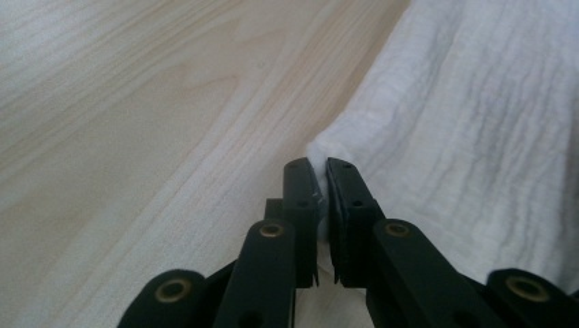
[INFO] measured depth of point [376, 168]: 4 inches.
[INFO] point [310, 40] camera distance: 6 inches.
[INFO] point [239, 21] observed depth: 6 inches.
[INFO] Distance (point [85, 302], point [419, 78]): 6 inches.
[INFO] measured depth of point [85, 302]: 4 inches.
